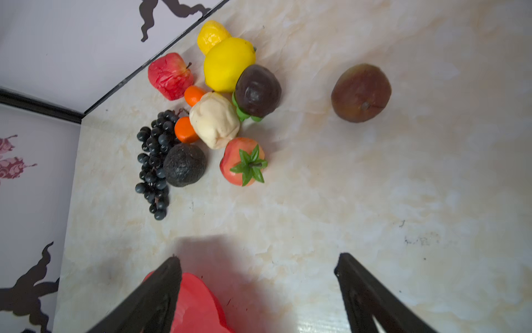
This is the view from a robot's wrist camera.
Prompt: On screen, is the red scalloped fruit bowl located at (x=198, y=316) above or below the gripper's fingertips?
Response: Below

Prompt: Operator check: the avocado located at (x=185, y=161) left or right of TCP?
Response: Left

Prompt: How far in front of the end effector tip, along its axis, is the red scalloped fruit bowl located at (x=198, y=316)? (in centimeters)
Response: Approximately 8.5 centimeters

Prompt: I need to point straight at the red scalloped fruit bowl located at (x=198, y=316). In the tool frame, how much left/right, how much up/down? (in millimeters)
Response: Left by 90 millimeters, down by 222 millimeters

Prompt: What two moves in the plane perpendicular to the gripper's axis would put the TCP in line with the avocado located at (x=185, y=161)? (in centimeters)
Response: Left by 10.8 centimeters, down by 3.4 centimeters

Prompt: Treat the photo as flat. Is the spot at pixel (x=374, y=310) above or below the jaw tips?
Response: Below

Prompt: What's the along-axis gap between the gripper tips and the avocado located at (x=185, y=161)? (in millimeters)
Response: Approximately 177 millimeters

